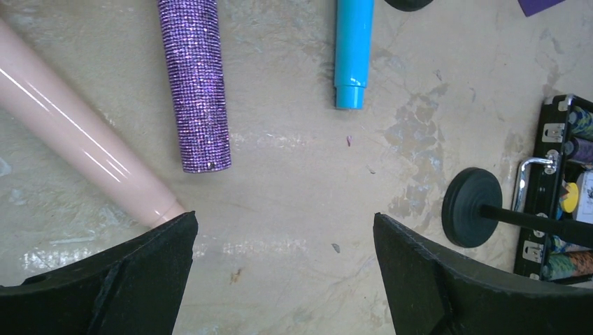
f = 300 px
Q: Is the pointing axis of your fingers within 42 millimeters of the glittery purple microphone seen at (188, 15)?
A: no
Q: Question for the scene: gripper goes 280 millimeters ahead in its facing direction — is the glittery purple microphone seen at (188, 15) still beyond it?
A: no
